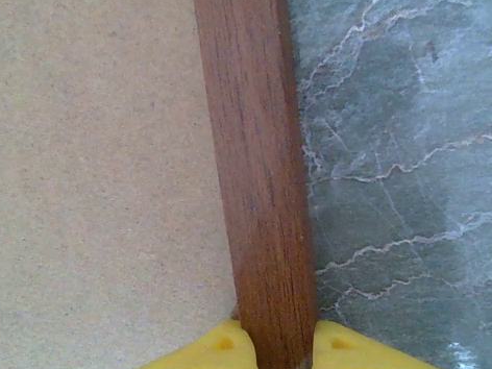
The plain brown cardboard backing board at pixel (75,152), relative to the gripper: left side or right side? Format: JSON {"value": "left"}
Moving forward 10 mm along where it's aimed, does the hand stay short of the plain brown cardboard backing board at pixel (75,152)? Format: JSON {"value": true}
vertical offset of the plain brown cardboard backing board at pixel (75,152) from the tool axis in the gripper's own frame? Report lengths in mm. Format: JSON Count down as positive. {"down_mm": -38}
